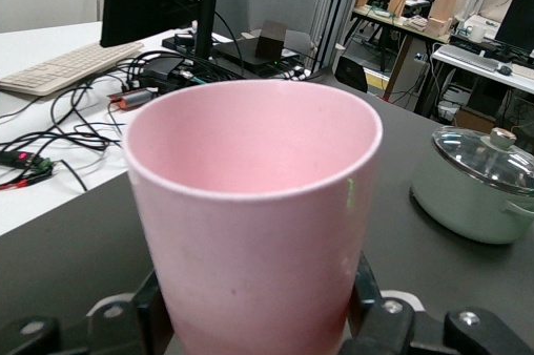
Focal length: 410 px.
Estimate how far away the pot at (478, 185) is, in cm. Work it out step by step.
Physical size ≈ 21.7 cm
Edges: (459, 234), (509, 132)
Apparent size = √((509 − 459)² + (234 − 132)²) = 114 px
Distance from the camera = focal length × physical size / apparent size = 410 × 21.7 / 114 = 78.0 cm
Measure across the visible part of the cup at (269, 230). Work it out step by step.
Physical size ≈ 5.4 cm
Edges: (144, 230), (365, 230)
Apparent size = 365 − 144 = 221 px
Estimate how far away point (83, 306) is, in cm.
48.3
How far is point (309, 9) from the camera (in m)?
2.343
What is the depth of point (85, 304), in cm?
48.6
